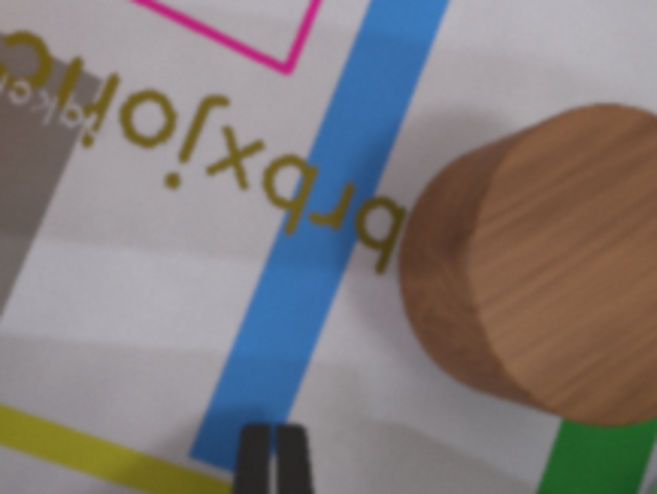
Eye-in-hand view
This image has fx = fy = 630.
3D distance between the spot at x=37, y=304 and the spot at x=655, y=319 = 10 centimeters.
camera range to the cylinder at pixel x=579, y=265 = 10 centimeters.
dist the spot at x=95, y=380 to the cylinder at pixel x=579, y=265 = 8 centimeters.
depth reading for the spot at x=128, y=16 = 11 centimeters.
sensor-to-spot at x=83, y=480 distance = 10 centimeters.
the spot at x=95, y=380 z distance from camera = 10 centimeters.
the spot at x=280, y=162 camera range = 12 centimeters.
